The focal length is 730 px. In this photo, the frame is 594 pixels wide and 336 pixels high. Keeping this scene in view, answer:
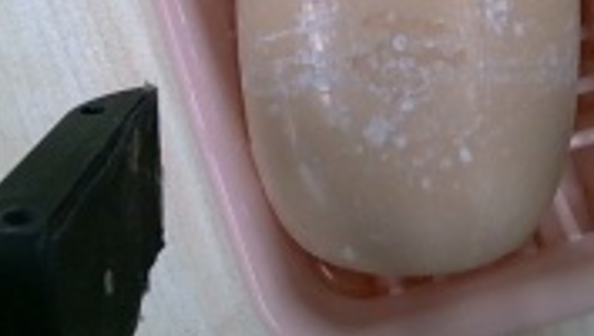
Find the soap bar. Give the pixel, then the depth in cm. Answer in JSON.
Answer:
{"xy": [407, 8], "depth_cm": 11.1}

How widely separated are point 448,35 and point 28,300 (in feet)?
0.235

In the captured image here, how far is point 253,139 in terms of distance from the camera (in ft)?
0.417

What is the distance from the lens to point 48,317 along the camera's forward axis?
69 millimetres

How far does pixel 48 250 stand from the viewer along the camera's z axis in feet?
0.219

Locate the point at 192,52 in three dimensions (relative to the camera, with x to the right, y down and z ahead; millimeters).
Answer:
(-18, -21, 128)

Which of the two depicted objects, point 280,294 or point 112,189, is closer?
point 112,189

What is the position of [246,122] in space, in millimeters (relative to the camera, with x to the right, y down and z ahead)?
(-9, -8, 128)

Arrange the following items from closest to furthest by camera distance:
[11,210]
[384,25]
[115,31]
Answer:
[11,210] → [384,25] → [115,31]

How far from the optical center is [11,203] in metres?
0.071

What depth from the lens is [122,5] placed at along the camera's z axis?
0.162 metres

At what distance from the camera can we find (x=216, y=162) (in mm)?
130

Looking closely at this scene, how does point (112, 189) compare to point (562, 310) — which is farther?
point (562, 310)

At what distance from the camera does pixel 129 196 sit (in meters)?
0.086

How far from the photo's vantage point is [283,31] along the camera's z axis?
11.6cm

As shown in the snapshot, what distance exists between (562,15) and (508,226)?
3.5cm

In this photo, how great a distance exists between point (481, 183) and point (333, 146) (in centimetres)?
2.4

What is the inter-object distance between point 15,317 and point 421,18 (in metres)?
0.072
